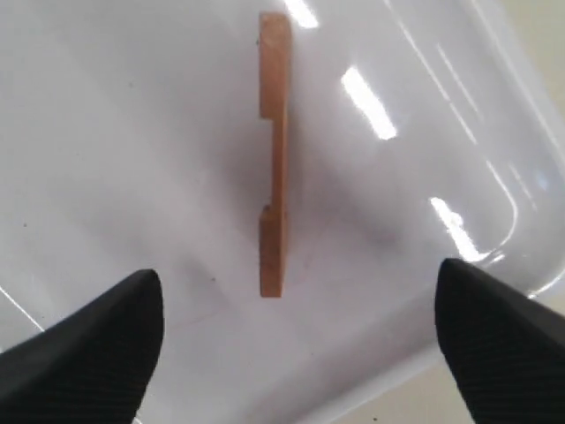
The straight-line distance between the surface at column 433, row 37 and the tray near column 132, row 132 is 9.5 cm.
Of the surface at column 91, row 314 and the surface at column 32, row 221, the shallower in depth is the surface at column 91, row 314.
Of the pair the surface at column 482, row 343 and the surface at column 522, row 223, the one farther out is the surface at column 522, row 223.
Between the surface at column 433, row 37 and the surface at column 179, row 339, the object deeper in the scene is the surface at column 179, row 339.
The tray near column 132, row 132 appears at a camera distance of 13.9 cm.
The camera sees the surface at column 169, row 247 at a depth of 15.2 cm.
